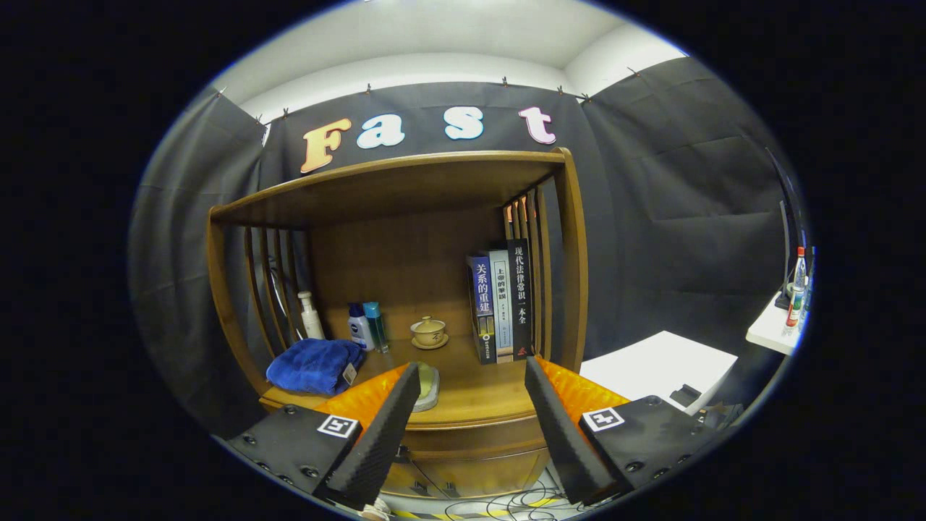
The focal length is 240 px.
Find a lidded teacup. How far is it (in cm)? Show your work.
Location: (428, 332)
Endpoints: (411, 333), (447, 333)
Size in the image = 447 - 411 = 36 px
True size ≈ 8.9 cm
Depth = focal length · true size / size in the image = 240 · 8.9 / 36 = 59.3 cm
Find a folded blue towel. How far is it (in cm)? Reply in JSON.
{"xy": [316, 366], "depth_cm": 35.2}
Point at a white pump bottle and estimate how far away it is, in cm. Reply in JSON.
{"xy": [310, 316], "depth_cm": 50.3}
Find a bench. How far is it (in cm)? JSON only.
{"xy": [477, 402], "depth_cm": 33.4}
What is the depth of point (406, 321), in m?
0.65
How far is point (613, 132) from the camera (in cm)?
94.6
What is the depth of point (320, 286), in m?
0.61
